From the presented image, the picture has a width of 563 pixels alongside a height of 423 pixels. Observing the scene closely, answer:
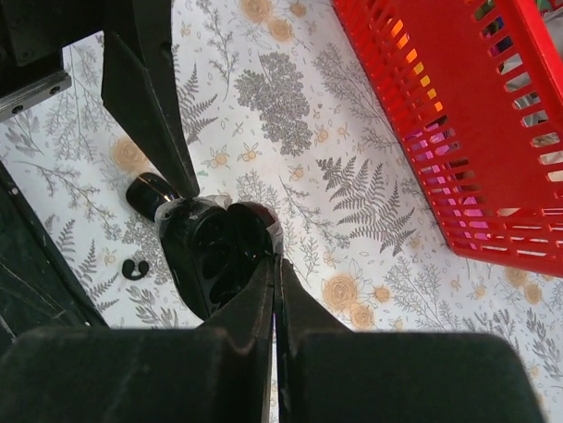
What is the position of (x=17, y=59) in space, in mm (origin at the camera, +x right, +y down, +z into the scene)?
(-100, -57, 136)

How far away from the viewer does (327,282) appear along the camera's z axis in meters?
0.44

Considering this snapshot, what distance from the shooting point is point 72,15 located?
13.8cm

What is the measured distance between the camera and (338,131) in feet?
1.52

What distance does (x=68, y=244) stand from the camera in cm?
37.4

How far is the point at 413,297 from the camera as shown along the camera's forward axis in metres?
0.46

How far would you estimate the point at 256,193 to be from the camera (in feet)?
1.40

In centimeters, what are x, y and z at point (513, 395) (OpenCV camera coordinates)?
(2.0, 1.6, 3.0)

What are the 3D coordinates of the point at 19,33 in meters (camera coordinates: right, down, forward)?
(-0.093, -0.063, 0.128)

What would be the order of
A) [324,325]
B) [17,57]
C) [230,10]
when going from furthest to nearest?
1. [230,10]
2. [17,57]
3. [324,325]

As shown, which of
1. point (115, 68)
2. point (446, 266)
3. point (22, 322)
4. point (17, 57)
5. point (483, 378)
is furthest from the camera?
point (446, 266)

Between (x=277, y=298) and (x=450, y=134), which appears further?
(x=450, y=134)

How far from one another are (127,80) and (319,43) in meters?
0.36

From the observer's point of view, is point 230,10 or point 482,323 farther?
point 482,323

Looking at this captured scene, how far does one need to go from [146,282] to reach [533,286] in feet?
1.70

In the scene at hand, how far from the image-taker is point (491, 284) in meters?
0.49

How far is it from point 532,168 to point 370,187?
187 mm

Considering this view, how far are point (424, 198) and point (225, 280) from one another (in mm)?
392

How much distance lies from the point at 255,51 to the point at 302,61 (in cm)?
6.0

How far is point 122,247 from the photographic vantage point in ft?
1.27

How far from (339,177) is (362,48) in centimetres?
16.3

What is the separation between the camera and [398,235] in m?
0.47
